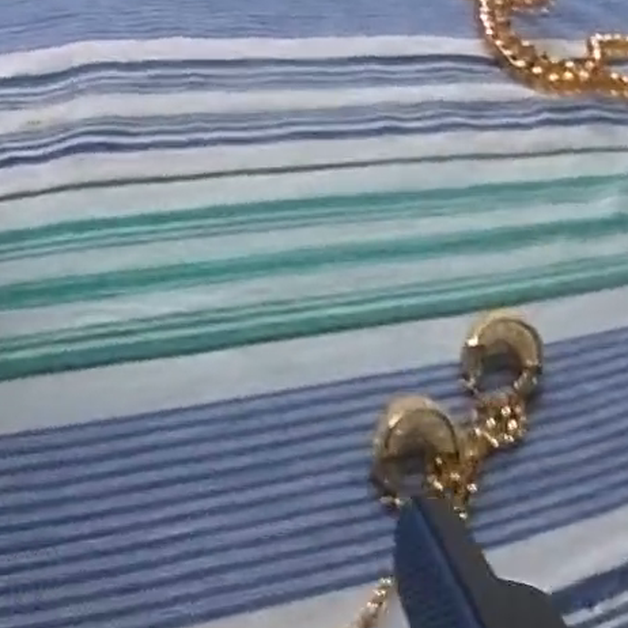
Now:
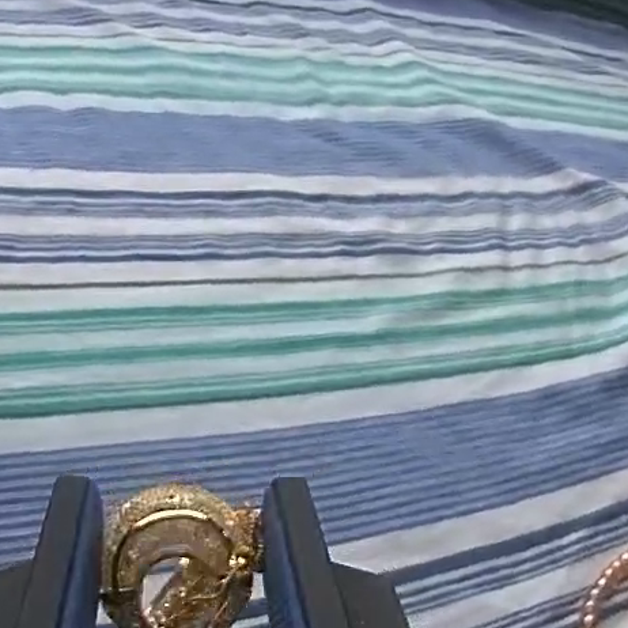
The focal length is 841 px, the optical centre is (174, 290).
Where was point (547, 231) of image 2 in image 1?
out of view
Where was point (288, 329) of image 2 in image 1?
[507, 217]
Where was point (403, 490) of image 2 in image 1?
out of view
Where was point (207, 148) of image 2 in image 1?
[359, 10]
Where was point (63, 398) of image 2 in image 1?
[220, 326]
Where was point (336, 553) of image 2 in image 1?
out of view
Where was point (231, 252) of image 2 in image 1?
[416, 124]
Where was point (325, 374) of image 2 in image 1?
[564, 272]
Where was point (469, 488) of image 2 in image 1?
out of view
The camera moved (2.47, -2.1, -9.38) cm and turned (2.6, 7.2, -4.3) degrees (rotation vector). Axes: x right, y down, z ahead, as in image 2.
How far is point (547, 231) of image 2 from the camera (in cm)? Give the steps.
Same point in image 1: out of view, so can't triangulate
Depth by eye ≈ 45.0 cm
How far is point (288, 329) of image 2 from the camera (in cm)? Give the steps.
Same point in image 1: (507, 217)
Lens distortion: too large to triangulate
Depth by eye ≈ 35.3 cm
